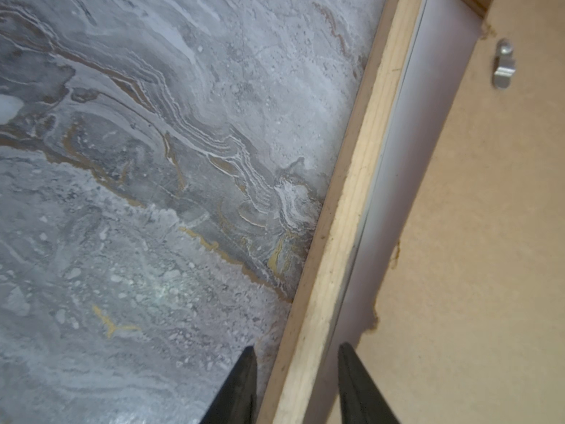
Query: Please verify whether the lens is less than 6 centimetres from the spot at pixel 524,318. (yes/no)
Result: no
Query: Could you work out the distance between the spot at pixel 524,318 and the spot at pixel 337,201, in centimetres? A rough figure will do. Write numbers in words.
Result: thirteen centimetres
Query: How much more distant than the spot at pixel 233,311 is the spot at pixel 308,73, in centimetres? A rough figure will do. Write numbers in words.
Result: two centimetres
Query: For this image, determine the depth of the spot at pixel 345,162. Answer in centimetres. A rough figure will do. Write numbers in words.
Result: thirteen centimetres
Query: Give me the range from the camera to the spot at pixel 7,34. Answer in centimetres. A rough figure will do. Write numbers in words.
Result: eleven centimetres
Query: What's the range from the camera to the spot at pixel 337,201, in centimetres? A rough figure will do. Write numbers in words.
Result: thirteen centimetres
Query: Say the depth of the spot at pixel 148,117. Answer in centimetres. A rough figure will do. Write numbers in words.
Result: twelve centimetres
